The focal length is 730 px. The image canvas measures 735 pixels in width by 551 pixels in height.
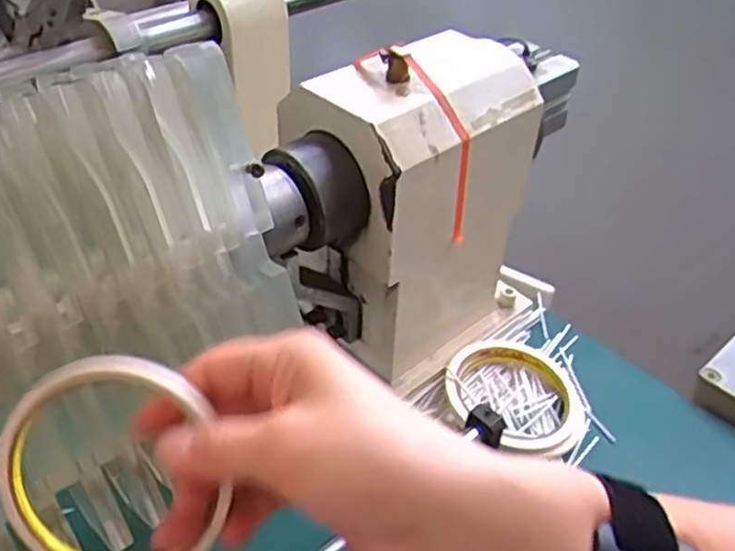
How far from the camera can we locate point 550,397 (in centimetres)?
50.9

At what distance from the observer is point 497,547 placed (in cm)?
22.3

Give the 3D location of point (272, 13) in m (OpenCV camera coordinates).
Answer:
(-0.065, -0.181, 0.501)

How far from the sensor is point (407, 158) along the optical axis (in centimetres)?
38.2

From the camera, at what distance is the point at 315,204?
0.39 metres

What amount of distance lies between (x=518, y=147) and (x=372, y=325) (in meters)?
0.15

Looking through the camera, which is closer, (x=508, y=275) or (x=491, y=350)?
(x=491, y=350)

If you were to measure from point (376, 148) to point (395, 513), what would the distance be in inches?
8.31

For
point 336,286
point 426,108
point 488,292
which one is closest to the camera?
point 426,108

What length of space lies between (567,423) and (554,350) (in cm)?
7.4

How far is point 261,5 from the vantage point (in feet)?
1.62

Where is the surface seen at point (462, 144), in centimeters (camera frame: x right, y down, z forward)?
(5.4, -7.4, 40.8)

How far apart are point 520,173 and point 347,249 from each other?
129mm

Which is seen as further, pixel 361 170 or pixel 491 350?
pixel 491 350

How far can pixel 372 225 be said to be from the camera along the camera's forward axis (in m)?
0.41

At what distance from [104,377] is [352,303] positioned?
0.23 meters

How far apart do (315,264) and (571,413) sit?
0.20 metres

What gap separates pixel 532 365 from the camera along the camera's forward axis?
1.733 ft

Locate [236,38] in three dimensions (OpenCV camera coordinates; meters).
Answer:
(-0.089, -0.161, 0.495)

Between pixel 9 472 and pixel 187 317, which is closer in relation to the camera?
pixel 9 472

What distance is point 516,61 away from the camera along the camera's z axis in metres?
0.44

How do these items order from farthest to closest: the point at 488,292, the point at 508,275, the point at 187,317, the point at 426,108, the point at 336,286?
the point at 508,275 → the point at 488,292 → the point at 336,286 → the point at 426,108 → the point at 187,317

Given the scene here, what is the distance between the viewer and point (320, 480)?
8.86 inches
